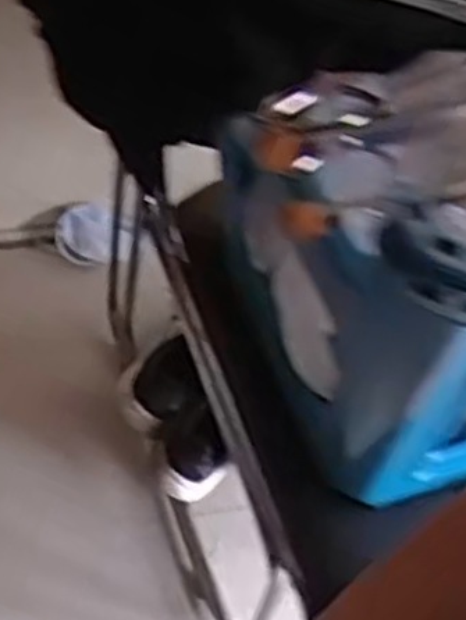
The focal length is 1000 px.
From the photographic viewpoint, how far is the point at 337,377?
742 millimetres

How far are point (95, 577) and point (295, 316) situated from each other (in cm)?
71.6

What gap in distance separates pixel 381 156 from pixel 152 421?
770 millimetres

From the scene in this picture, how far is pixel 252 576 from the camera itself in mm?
1267

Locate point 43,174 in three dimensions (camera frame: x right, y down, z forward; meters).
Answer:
(-0.276, -0.198, 1.428)

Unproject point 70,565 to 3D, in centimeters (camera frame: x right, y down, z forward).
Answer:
(-20.9, 32.3, 129.4)

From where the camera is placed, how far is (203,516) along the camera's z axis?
1327mm

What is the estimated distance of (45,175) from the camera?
56.29 inches

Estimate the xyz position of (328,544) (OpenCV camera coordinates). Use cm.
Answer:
(8.0, 20.0, 90.8)

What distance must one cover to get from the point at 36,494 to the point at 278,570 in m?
0.494

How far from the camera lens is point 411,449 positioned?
0.800 m

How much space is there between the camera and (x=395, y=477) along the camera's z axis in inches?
32.29

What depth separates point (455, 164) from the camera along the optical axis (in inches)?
22.52

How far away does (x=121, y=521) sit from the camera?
1350 millimetres

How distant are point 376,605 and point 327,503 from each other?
589mm

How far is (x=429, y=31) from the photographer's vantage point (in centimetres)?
53.6
